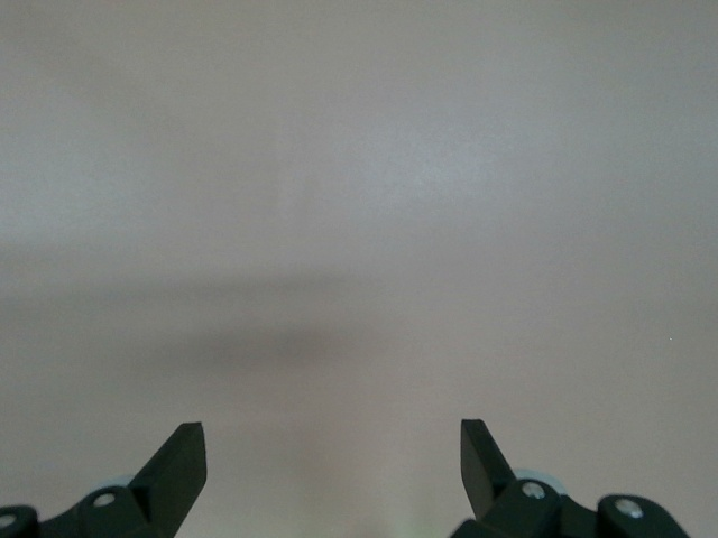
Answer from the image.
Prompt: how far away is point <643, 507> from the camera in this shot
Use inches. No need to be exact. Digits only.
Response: 4

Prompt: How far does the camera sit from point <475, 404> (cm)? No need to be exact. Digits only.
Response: 66

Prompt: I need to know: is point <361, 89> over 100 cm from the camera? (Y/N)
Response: N

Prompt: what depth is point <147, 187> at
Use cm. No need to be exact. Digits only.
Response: 62

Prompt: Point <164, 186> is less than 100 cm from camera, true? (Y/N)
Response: Y

